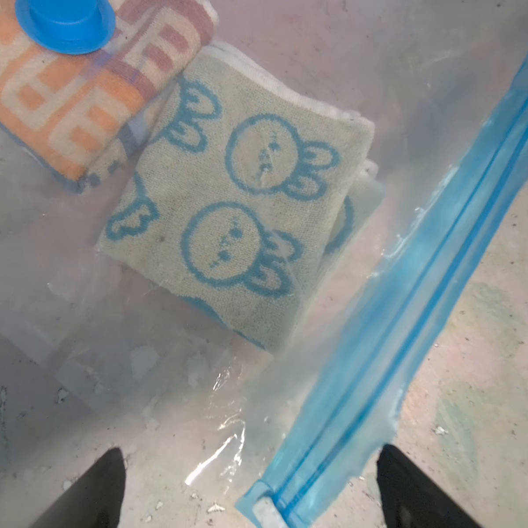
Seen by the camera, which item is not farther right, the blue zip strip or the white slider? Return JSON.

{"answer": "the white slider"}

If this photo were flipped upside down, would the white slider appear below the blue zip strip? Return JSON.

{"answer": "no"}

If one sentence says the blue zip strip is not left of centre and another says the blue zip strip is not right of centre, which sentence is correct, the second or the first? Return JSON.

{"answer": "the first"}

